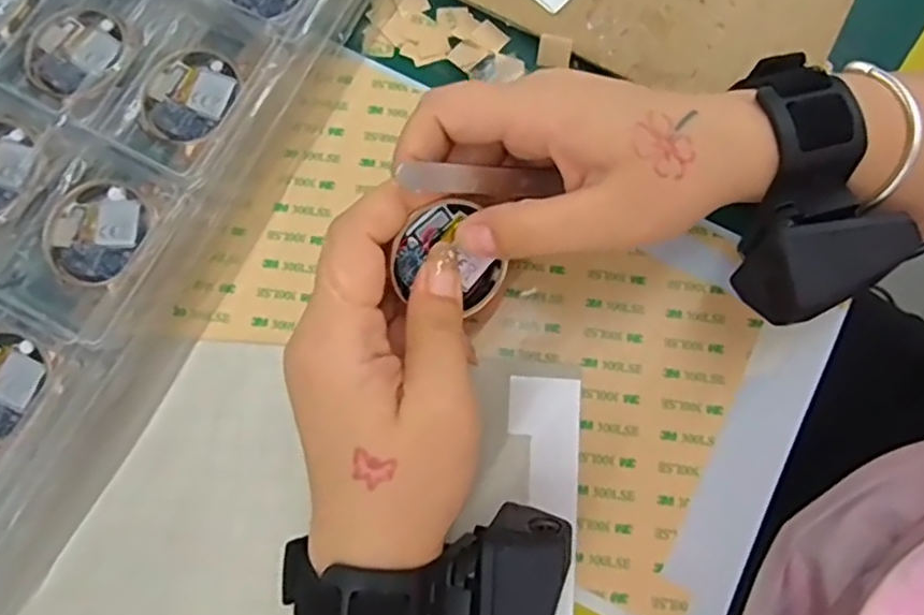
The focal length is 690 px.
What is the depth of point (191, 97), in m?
0.29
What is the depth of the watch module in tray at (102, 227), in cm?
27.9
